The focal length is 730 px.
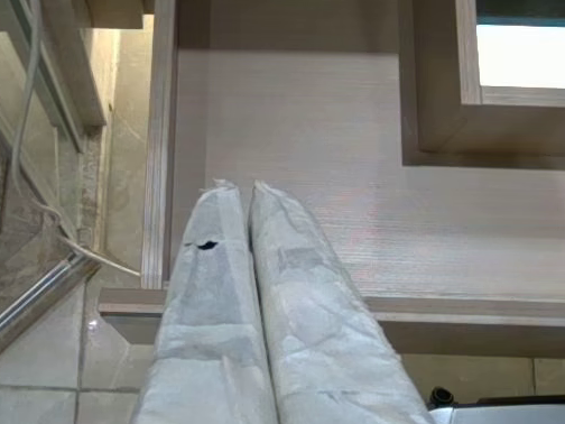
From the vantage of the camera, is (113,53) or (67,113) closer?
(67,113)

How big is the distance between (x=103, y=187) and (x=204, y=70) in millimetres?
264

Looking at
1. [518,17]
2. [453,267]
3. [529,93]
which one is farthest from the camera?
[518,17]

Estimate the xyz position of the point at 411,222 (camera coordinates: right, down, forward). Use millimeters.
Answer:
(114, 11, 694)

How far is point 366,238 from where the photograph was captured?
0.684 m

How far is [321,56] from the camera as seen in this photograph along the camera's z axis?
2.384ft

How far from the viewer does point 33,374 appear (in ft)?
2.762

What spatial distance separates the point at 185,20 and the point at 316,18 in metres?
0.128

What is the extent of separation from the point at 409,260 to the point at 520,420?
0.167 metres

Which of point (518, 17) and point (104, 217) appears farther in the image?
point (104, 217)

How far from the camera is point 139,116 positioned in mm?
935

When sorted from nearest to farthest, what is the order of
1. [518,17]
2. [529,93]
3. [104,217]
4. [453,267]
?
[529,93]
[453,267]
[518,17]
[104,217]

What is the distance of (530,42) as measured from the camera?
782 millimetres

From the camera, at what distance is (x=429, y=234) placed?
69.3 centimetres

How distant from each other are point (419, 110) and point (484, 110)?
4.21 inches

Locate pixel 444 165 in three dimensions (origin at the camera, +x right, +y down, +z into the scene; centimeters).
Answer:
(14.6, -4.2, 71.4)

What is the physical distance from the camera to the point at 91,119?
0.883 meters

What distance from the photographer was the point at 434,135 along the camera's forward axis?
0.680 metres

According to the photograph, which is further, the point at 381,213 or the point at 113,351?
the point at 113,351

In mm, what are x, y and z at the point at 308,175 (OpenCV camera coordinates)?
(20, -33, 694)

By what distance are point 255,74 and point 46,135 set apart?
212 millimetres

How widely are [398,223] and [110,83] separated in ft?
1.411

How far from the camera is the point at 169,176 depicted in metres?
0.576
